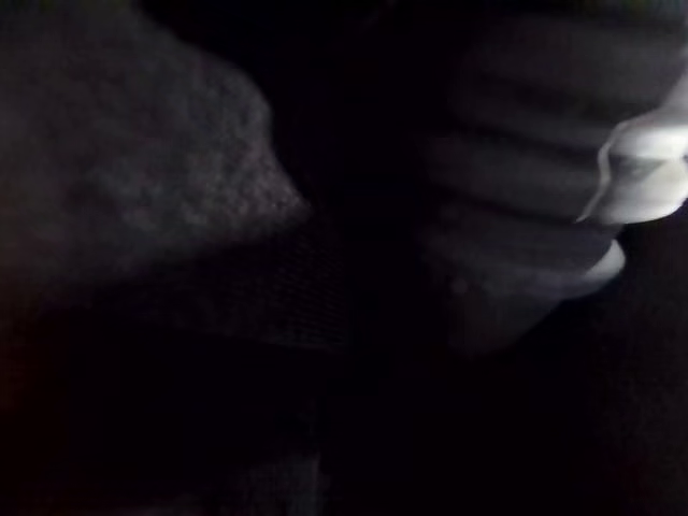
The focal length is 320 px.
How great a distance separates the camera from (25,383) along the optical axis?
7.6 cm

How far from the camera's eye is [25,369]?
76 mm

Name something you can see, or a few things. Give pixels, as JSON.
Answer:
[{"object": "dark cloth", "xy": [162, 215]}]
